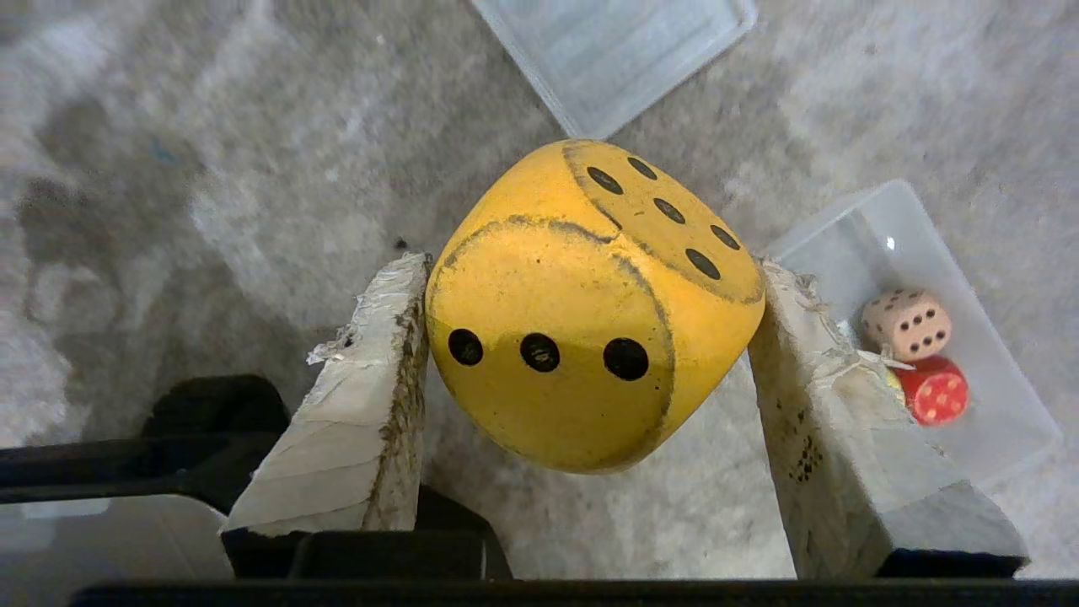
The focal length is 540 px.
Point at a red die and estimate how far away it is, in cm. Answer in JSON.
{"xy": [933, 393], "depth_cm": 44.3}
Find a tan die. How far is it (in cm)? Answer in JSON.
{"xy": [906, 323], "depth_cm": 44.2}
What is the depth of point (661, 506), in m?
0.538
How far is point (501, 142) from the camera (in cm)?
48.0
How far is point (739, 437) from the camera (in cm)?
51.8
